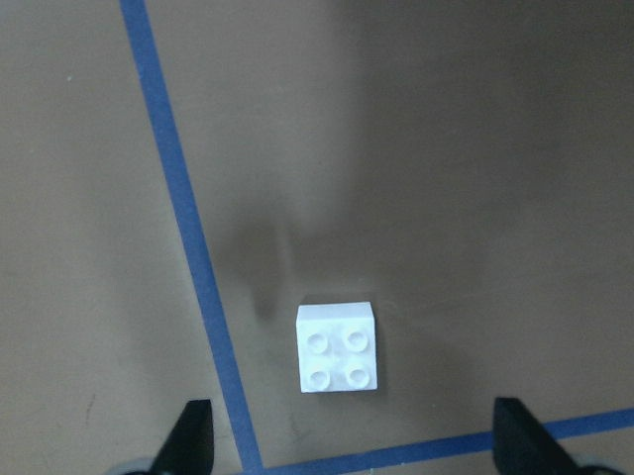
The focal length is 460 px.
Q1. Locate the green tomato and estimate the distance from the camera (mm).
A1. This image doesn't seem to have a green tomato in it.

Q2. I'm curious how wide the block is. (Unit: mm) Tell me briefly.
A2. About 32 mm.

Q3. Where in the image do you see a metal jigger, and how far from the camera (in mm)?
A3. I don't see a metal jigger.

